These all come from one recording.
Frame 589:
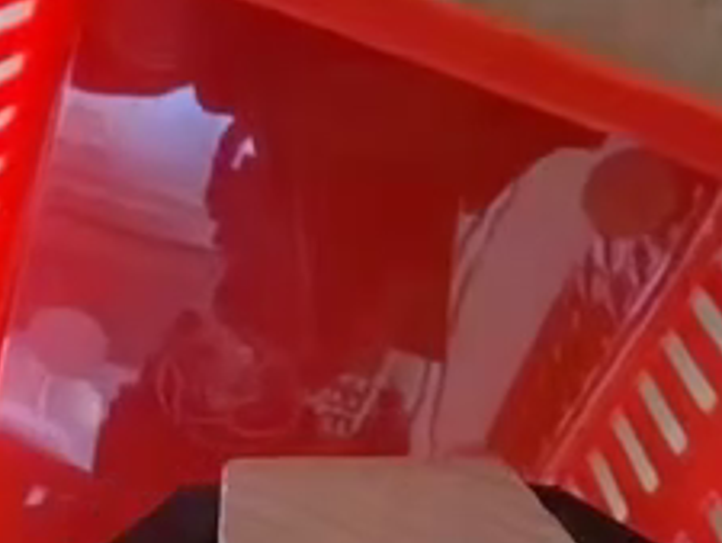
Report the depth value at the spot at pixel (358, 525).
approx. 86mm
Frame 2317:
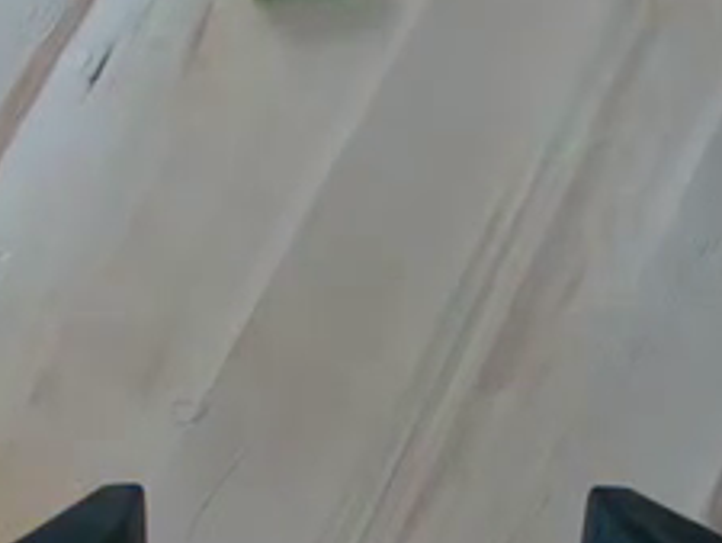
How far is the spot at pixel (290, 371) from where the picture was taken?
approx. 295mm
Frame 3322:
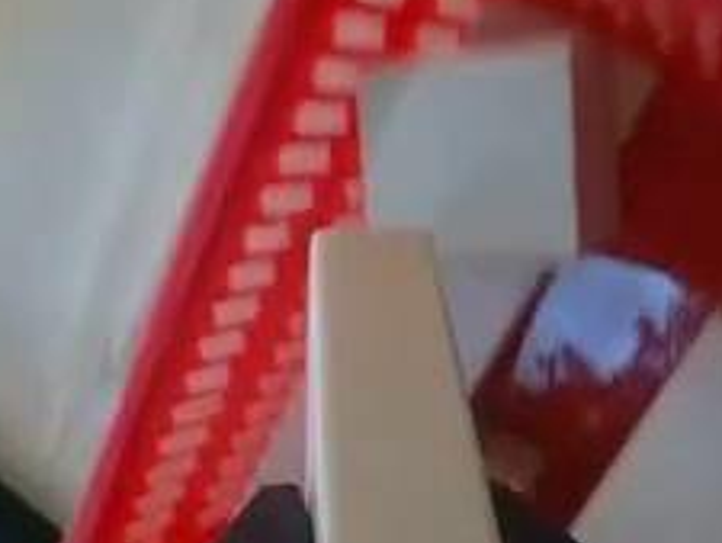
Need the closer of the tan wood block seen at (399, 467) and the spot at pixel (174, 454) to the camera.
the tan wood block seen at (399, 467)
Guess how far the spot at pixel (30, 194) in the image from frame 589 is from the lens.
approx. 142mm
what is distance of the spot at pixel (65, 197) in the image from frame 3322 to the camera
approx. 233mm
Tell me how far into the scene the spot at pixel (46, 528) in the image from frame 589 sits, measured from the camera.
approx. 173mm
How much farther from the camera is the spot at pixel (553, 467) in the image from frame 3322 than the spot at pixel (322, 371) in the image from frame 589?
41mm
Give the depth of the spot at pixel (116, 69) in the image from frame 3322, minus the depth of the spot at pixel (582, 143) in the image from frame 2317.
-88mm
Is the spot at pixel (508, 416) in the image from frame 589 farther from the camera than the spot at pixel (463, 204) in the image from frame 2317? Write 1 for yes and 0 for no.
0
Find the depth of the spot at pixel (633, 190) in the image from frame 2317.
approx. 307mm
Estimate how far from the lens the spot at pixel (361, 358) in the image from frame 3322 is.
approx. 103mm
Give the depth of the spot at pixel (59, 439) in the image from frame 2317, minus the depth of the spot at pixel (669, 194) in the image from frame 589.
149mm
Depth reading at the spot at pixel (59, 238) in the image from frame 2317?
approx. 302mm
